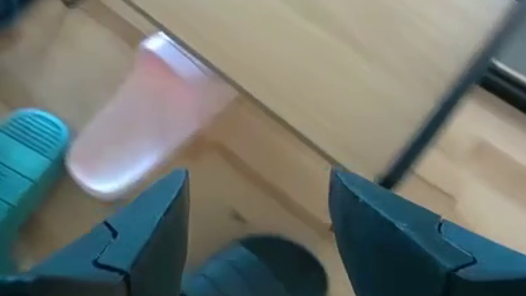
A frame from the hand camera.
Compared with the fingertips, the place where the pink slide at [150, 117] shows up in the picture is higher.
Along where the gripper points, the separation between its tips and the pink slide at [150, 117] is 12.1 inches.
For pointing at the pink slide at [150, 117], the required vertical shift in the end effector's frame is down.
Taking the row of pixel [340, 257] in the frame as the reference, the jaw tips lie above it.
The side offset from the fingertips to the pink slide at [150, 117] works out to 3.7 inches left.
